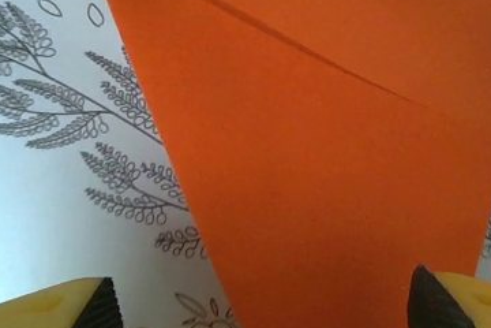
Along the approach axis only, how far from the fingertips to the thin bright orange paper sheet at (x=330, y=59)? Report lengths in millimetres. 44 mm.
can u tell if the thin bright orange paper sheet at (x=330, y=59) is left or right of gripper Right.
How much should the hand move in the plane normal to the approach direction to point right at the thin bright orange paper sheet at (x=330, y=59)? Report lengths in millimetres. Right: 15 mm, up: 28 mm.
